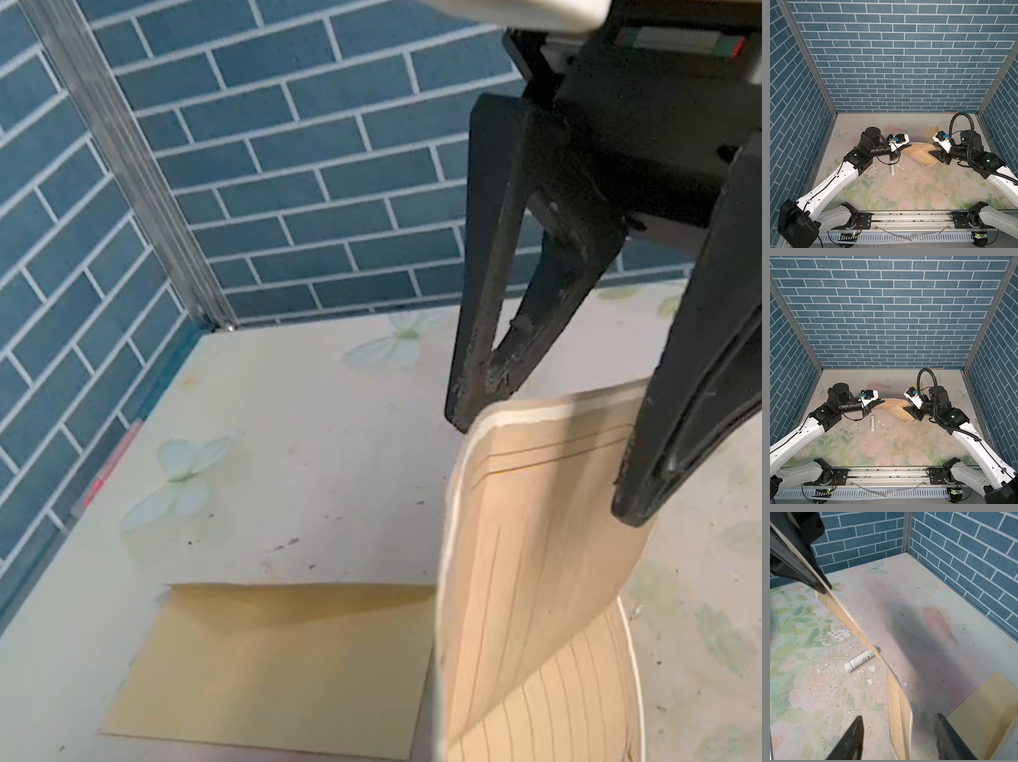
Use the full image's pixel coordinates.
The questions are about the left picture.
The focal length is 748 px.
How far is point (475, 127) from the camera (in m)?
0.20
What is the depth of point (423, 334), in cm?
72.0
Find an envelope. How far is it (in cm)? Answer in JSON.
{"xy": [285, 668], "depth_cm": 49.4}
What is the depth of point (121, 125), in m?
0.76
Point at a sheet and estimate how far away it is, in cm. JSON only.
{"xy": [539, 588], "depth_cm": 20.5}
